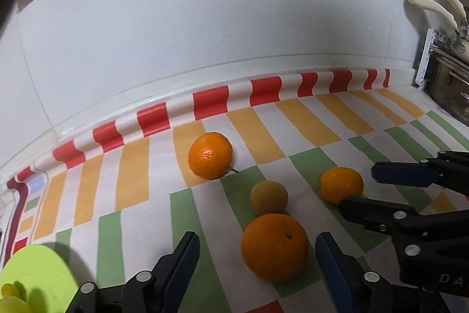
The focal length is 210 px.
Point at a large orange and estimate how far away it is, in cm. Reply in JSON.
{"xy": [274, 246], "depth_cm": 10.9}
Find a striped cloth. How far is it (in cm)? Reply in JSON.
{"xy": [205, 291], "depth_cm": 12.1}
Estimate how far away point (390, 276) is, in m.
0.119
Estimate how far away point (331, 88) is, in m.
0.300
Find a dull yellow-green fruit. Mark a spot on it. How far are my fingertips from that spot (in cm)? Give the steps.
Where the fingertips would meet: pixel (256, 235), depth ≈ 13.1 cm
Dull yellow-green fruit: pixel (269, 198), depth ≈ 14.9 cm
Ahead = object depth - fingertip depth = 14.9 - 13.1 = 1.8 cm
Right of the fingertips ≈ 0.9 cm
Down from the fingertips ≈ -2.2 cm
Distance = √(ahead² + right² + down²) = √(1.8² + 0.9² + (-2.2)²) = 3.0 cm
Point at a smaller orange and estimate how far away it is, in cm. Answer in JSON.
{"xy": [341, 185], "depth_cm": 14.9}
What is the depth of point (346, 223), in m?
0.153
